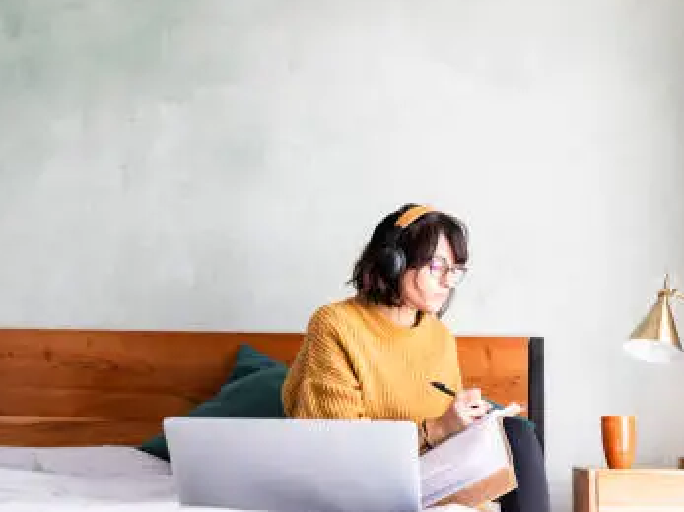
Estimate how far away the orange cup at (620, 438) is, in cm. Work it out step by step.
Edges: (618, 414), (618, 468)
Real span ≈ 14.5 cm
Span in the image = 468 − 414 = 54 px
Focal length ≈ 910 px
Distance from the camera = focal length × real span / span in the image = 910 × 14.5 / 54 = 244.4 cm
